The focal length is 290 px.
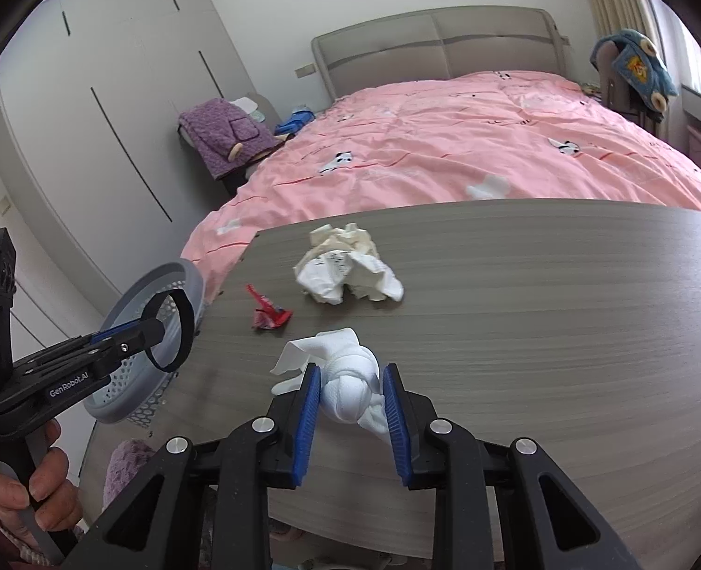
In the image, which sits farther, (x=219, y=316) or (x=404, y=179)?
(x=404, y=179)

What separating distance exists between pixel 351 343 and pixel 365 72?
2.223 metres

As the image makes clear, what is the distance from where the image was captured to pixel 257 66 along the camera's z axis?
1.901 m

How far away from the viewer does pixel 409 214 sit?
29.6 cm

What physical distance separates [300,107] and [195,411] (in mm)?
2563

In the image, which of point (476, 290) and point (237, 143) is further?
point (237, 143)

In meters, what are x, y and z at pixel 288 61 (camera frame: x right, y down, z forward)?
(-0.526, -1.909, 1.844)

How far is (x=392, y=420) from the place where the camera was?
0.086 meters

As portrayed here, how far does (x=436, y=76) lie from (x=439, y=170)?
174.7 cm

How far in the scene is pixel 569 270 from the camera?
0.181 m

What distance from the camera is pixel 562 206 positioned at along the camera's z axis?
0.231 m

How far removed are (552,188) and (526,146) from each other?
19.7 centimetres

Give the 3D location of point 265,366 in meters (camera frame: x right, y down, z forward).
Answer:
(-0.069, 0.065, 0.219)

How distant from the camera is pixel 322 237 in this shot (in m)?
0.241

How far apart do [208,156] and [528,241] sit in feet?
5.033

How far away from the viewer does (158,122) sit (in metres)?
1.187

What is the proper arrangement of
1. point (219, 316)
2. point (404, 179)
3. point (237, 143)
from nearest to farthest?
point (219, 316)
point (404, 179)
point (237, 143)

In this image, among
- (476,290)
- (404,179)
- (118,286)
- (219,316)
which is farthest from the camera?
(118,286)

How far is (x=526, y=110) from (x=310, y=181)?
0.777 m

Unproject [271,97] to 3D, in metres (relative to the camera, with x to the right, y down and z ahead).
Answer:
(-0.707, -1.692, 2.109)

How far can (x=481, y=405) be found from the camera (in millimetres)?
144

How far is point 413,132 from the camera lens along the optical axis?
71.2 cm

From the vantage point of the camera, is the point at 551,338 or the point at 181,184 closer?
the point at 551,338
